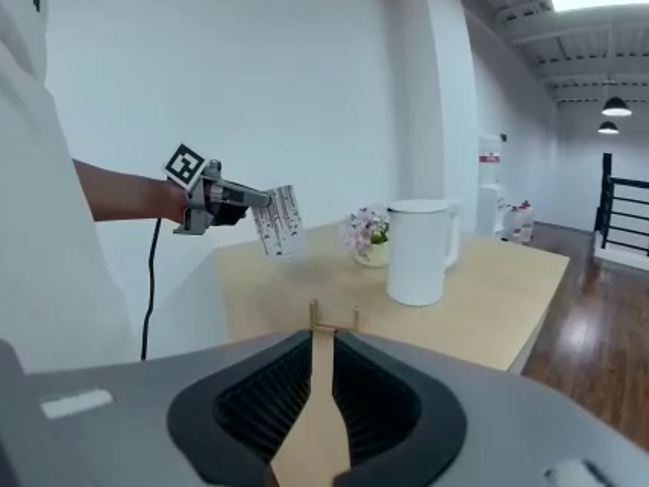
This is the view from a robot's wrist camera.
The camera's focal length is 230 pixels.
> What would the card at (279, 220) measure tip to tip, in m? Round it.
0.13
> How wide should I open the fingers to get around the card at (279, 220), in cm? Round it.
9
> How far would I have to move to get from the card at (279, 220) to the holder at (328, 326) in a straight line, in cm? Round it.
23
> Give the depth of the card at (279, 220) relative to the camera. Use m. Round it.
0.43
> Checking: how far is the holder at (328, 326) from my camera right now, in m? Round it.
0.44
